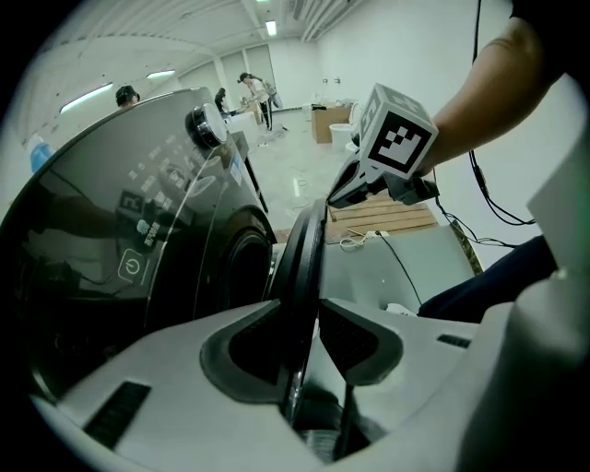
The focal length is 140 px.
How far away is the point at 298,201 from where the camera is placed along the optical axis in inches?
60.86

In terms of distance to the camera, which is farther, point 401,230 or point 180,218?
point 401,230

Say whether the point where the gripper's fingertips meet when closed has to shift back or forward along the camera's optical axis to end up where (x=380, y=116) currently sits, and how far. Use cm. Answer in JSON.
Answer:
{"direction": "back", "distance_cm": 2.2}

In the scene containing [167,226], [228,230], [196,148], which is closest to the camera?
[167,226]

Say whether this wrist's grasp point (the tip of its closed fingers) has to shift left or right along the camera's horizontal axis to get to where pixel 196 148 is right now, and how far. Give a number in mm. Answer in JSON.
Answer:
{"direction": "left", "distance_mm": 123}

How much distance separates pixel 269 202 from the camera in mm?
1587

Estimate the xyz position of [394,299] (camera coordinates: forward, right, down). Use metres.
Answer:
(0.653, 0.561, 0.373)

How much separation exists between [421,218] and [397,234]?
493mm

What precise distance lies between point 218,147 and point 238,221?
125mm

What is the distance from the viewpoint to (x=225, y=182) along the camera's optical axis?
0.19 metres

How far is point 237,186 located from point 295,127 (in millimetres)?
3742

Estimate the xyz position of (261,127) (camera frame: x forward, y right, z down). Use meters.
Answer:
(3.247, -0.952, -2.953)

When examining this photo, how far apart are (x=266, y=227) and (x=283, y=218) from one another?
101.0 centimetres

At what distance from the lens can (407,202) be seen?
182 millimetres

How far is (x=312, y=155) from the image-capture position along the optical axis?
2.09 metres

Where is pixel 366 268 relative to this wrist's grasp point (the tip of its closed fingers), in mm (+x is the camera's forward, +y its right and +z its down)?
(673, 424, 160)

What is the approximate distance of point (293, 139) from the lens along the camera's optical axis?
2.52m

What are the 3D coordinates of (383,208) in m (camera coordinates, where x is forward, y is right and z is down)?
(1.166, 0.817, -0.236)

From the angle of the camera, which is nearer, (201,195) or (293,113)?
(201,195)

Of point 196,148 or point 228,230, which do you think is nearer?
point 196,148

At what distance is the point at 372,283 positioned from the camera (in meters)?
0.73

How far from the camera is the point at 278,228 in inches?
53.69

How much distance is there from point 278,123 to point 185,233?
4552mm

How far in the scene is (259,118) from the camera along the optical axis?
335.7cm

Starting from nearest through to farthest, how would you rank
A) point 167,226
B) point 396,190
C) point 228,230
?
point 167,226
point 396,190
point 228,230

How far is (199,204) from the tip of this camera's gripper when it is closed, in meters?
0.14

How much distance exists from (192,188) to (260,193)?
1.24 metres
